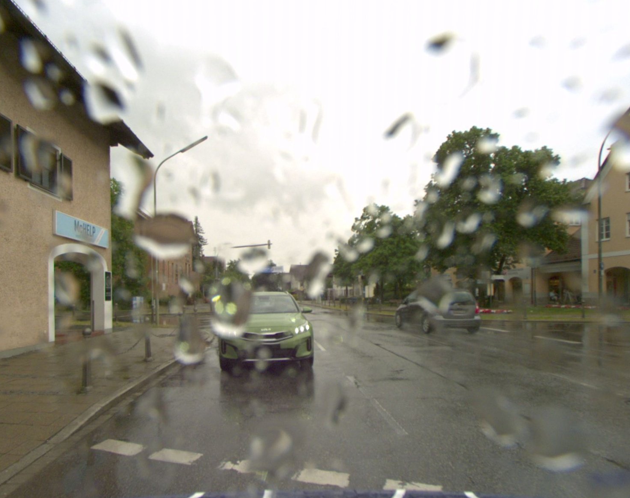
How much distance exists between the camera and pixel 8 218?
782cm

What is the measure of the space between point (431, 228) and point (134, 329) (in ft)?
86.8

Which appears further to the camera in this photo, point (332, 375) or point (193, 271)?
point (193, 271)

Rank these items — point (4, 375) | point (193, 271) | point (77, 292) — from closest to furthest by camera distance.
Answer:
1. point (4, 375)
2. point (77, 292)
3. point (193, 271)

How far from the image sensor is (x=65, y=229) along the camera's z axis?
9.83 meters

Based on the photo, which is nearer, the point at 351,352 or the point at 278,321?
the point at 278,321

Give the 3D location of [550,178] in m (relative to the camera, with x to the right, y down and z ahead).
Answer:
(16.78, -4.82, 31.51)

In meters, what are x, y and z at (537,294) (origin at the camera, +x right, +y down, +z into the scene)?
(17.00, 3.72, 32.48)

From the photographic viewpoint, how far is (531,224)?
92.6ft

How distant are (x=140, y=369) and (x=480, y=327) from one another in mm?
9668

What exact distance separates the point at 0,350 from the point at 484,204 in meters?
26.8

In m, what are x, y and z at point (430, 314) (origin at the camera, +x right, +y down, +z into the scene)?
(3.70, 2.20, 13.16)

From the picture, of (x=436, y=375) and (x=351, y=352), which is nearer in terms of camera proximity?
(x=436, y=375)

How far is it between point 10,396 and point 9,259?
12.4 ft

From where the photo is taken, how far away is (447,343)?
12.1 m

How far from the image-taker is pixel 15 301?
7795mm

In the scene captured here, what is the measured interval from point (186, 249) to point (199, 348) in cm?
5567

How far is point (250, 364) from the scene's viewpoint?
21.6ft

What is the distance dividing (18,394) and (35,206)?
204 inches

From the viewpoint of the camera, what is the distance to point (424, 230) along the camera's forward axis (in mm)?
31666

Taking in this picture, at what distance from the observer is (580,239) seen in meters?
37.6

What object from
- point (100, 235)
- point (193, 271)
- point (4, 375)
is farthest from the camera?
point (193, 271)

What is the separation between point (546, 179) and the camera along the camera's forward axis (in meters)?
31.2
